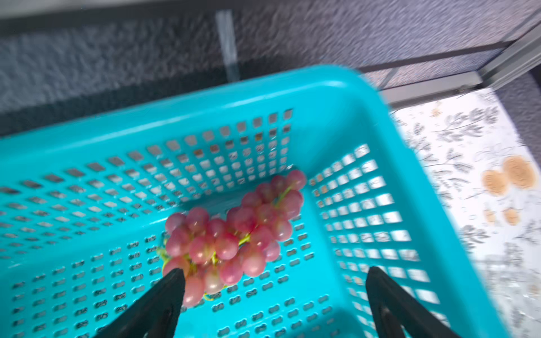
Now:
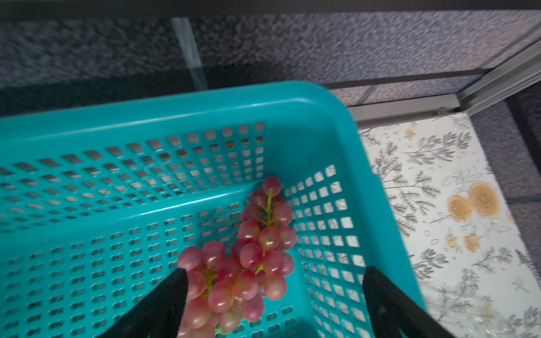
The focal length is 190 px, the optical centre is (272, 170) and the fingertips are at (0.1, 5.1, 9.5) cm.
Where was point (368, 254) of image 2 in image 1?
[413, 229]
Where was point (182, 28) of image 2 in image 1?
[223, 22]
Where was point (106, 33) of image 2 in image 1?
[155, 34]
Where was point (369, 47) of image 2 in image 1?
[395, 28]
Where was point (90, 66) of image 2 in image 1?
[137, 68]
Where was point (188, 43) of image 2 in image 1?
[228, 37]
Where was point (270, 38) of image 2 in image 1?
[302, 26]
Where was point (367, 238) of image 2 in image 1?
[410, 213]
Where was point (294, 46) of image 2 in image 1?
[323, 32]
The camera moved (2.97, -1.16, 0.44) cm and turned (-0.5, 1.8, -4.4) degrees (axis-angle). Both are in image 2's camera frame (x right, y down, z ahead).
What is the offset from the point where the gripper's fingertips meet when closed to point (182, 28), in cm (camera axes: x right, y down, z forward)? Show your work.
Same point in image 1: (223, 22)
Lens distortion: small
Without the rotation = (223, 22) rotated by (0.5, -1.8, 4.4) degrees = (228, 15)
Parallax in x = 228 - 182 = 46 px
Pixels from centre = 228 - 272 = -44 px
Depth = (focal length × move right - pixels from centre × move ahead) / parallax = (190 × 2.97 - (-44) × 0.44) / 46 = (564.3 - (-19.36)) / 46 = 583.66 / 46 = 12.7 cm
Right of the camera ≈ -6.1 cm
Down from the camera ≈ -8.9 cm
From the fingertips = (right, down, depth) - fingertips = (-6.1, -8.9, 12.7) - (0.1, 5.1, 9.5) = (-6.2, -14.0, 3.2) cm
Between the fingers? no
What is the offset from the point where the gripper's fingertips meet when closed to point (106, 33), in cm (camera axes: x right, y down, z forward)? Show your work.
Same point in image 1: (155, 34)
Lens distortion: small
Without the rotation = (155, 34) rotated by (0.5, -1.8, 4.4) degrees = (157, 20)
Parallax in x = 157 - 106 = 51 px
Pixels from centre = 157 - 272 = -115 px
Depth = (focal length × move right - pixels from centre × move ahead) / parallax = (190 × 2.97 - (-115) × 0.44) / 51 = (564.3 - (-50.6)) / 51 = 614.9 / 51 = 12.1 cm
Right of the camera ≈ -10.7 cm
Down from the camera ≈ -8.1 cm
From the fingertips = (right, down, depth) - fingertips = (-10.7, -8.1, 12.1) - (0.1, 5.1, 9.5) = (-10.8, -13.2, 2.6) cm
Between the fingers? no
